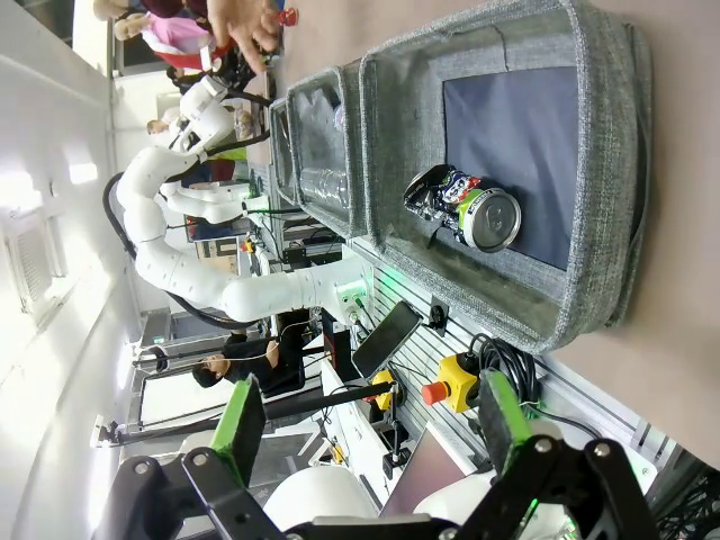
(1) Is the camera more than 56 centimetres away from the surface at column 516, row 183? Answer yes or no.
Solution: no
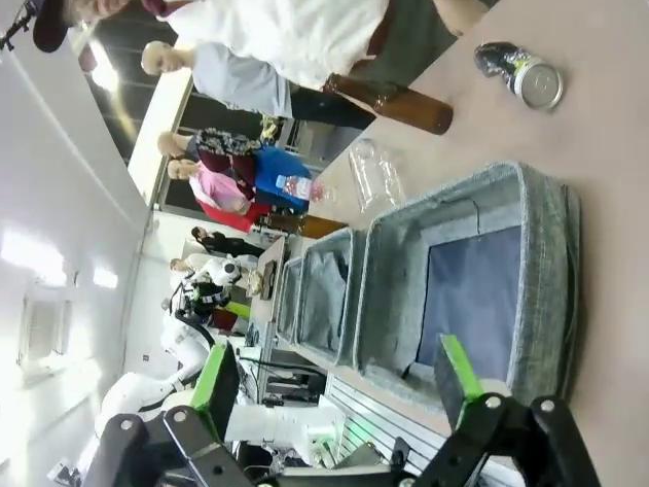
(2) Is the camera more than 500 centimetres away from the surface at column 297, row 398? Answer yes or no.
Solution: no
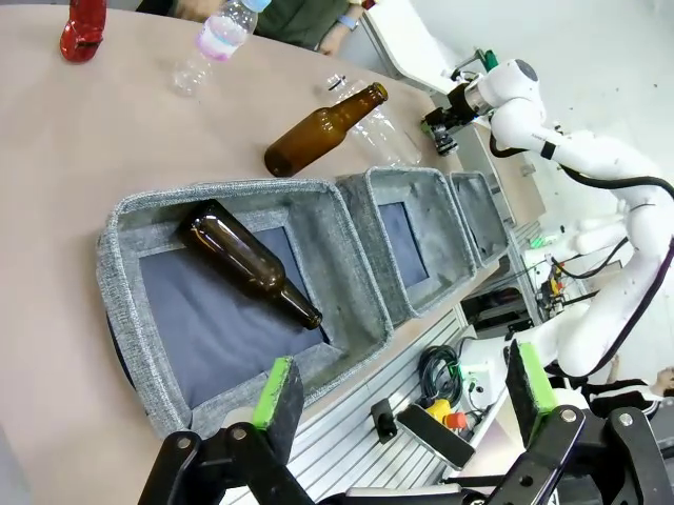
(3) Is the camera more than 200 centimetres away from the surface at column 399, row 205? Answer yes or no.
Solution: no
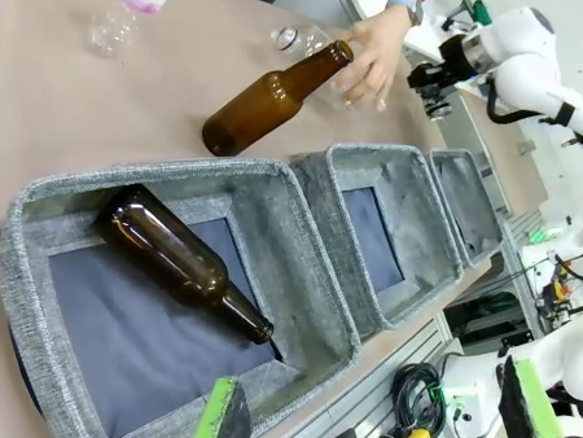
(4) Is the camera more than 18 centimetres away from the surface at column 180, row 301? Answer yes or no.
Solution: yes
